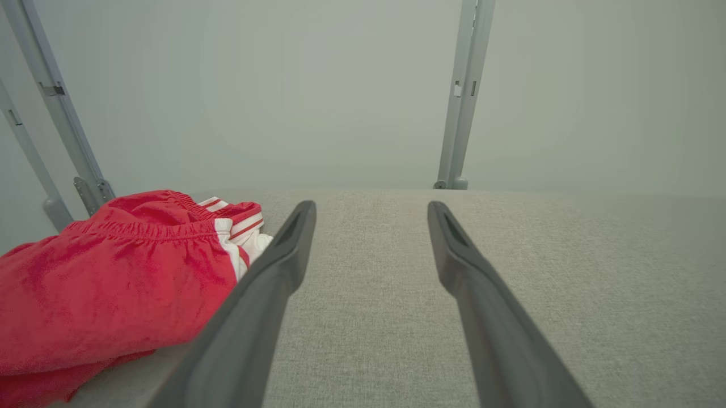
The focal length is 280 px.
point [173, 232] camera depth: 236 mm
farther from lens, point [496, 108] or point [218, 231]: Point [496, 108]
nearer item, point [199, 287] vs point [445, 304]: Point [199, 287]
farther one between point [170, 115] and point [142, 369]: Point [170, 115]
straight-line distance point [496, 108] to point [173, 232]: 722 mm
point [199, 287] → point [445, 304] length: 208 mm
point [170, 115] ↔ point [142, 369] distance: 673 mm
